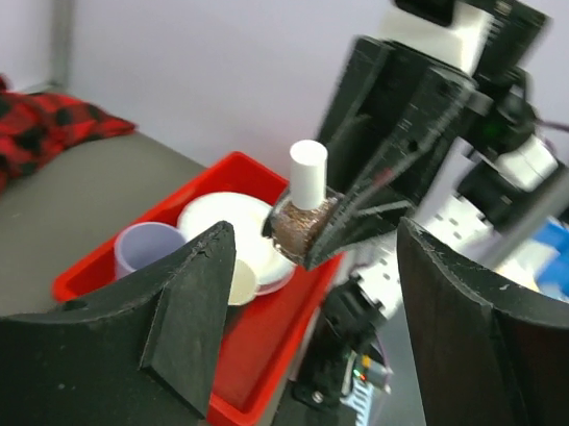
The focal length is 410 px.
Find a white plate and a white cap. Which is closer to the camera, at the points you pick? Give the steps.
White plate: pixel (240, 209), depth ≈ 75.2 cm
White cap: pixel (307, 152), depth ≈ 17.3 cm
Depths: 17.3 < 75.2
Closer to the camera: white cap
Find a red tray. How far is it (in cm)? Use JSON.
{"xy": [258, 350], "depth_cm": 59.3}
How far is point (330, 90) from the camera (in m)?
0.755
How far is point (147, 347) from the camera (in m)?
0.076
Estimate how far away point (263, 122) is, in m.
0.825
